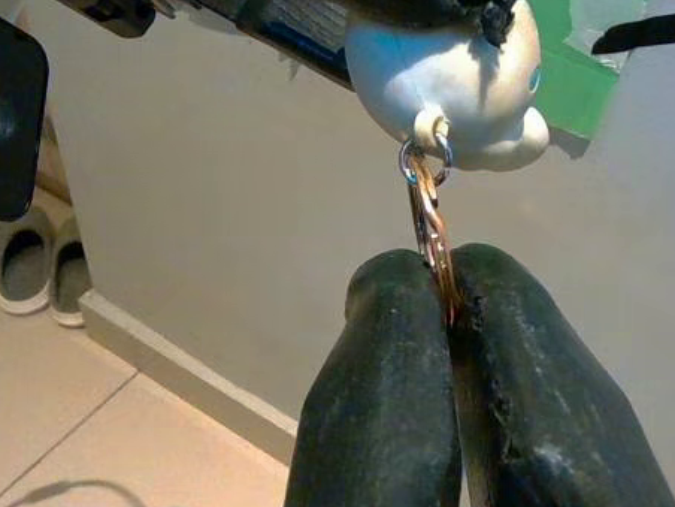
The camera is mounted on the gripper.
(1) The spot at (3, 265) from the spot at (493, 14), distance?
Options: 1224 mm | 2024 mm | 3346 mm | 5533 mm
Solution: 1224 mm
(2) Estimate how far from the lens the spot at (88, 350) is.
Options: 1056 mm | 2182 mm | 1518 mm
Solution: 1056 mm
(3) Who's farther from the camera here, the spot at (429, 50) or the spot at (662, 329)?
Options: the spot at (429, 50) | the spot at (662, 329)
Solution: the spot at (662, 329)
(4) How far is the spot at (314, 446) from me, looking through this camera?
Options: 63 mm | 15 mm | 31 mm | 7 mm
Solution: 63 mm
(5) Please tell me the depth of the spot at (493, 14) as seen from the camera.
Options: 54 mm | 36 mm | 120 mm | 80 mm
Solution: 80 mm
